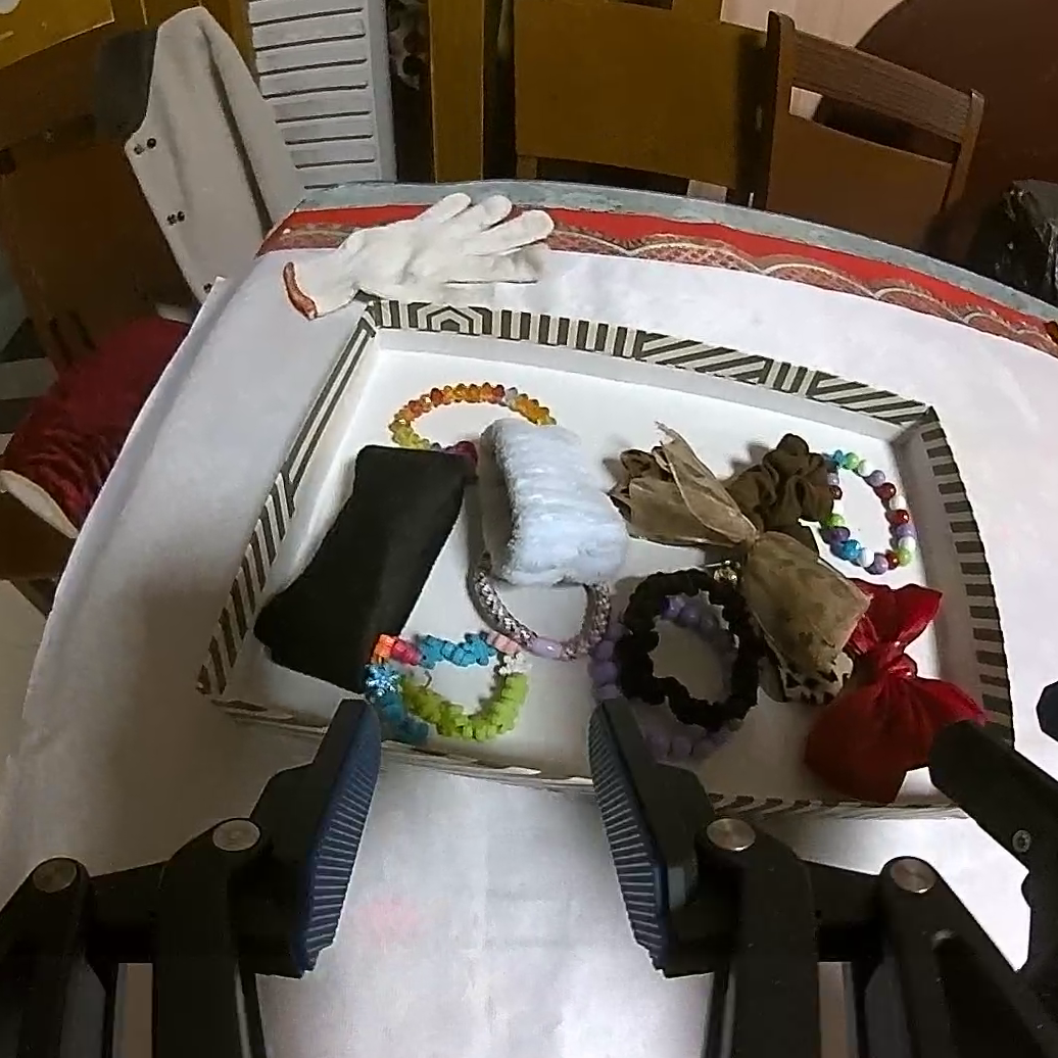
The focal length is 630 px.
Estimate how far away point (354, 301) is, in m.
0.38
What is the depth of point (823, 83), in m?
0.58
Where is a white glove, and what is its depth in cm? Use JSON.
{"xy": [446, 243], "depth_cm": 40.0}
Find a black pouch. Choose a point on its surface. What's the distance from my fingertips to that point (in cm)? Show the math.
Where the fingertips would meet: pixel (487, 719), depth ≈ 13.1 cm
Black pouch: pixel (365, 575), depth ≈ 23.6 cm
Forward = object depth - fingertip depth = 23.6 - 13.1 = 10.5 cm
Right of the fingertips ≈ -4.7 cm
Down from the fingertips ≈ -2.7 cm
Distance = √(forward² + right² + down²) = √(10.5² + (-4.7)² + (-2.7)²) = 11.8 cm
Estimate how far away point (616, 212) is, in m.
0.46
